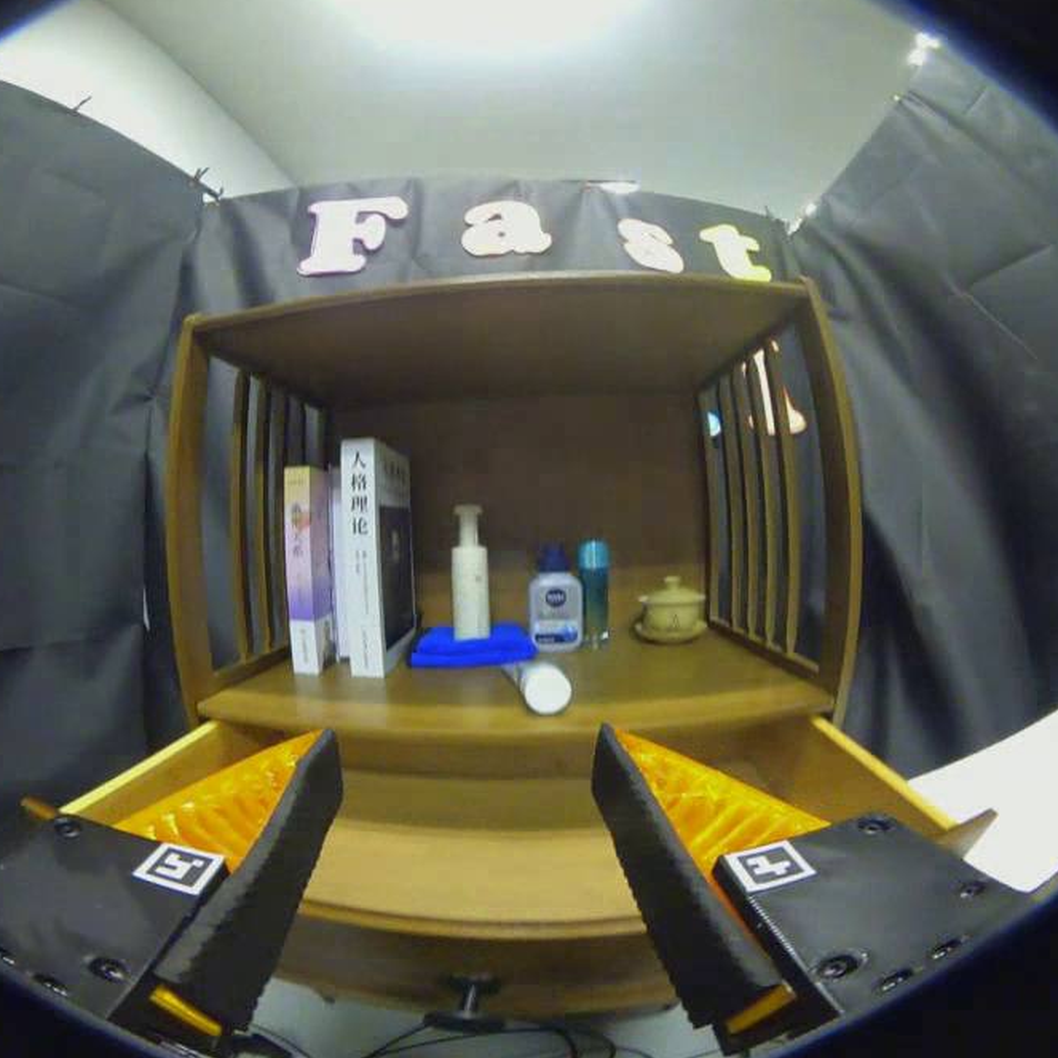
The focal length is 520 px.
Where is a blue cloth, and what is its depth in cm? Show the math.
Position in the image: (450, 651)
Opposite edges: (413, 649), (534, 642)
Size in the image = sqrt((534 - 413)^2 + (649 - 642)^2) = 121 px
Physical size ≈ 12.9 cm
Depth = focal length * physical size / size in the image = 520 * 12.9 / 121 = 55.4 cm
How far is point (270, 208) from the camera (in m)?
1.219
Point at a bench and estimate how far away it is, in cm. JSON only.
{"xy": [655, 704], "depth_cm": 38.4}
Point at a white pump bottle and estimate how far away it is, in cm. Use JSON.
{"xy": [471, 573], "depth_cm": 60.6}
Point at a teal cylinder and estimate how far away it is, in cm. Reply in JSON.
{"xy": [594, 589], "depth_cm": 59.1}
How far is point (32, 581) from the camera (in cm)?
65.7
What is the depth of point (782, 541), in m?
0.464
